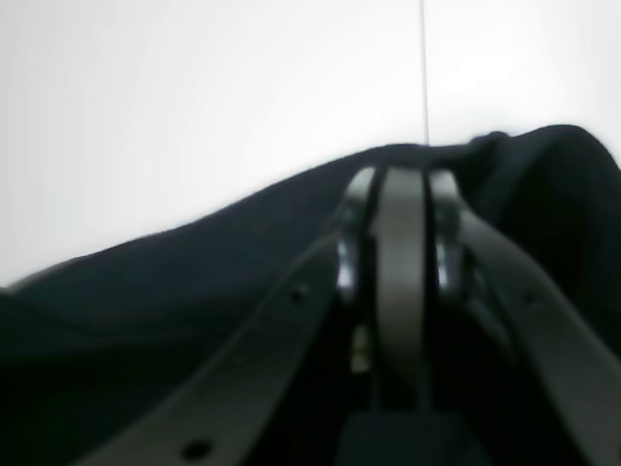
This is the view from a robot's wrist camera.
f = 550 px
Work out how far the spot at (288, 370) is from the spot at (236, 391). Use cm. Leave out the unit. 0.7
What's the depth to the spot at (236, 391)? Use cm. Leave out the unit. 7.0
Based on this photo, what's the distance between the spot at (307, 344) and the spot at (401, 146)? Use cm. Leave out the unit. 19.6
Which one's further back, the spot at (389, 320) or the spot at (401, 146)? spot at (401, 146)
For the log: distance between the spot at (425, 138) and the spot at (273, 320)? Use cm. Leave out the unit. 19.1
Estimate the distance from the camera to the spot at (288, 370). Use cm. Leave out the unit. 7.3
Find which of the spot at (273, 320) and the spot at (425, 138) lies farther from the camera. spot at (425, 138)
